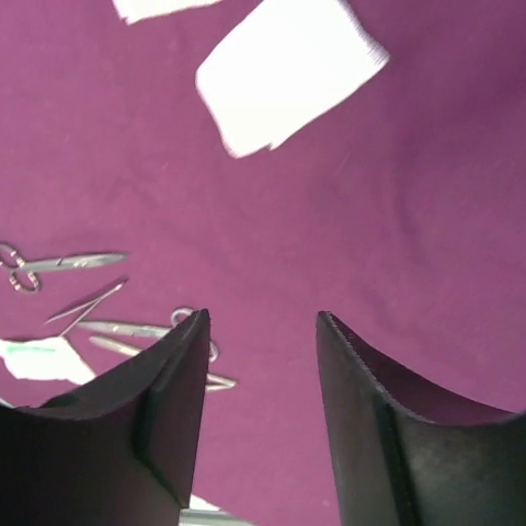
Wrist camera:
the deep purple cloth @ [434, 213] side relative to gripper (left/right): Right
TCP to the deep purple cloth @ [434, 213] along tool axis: 6cm
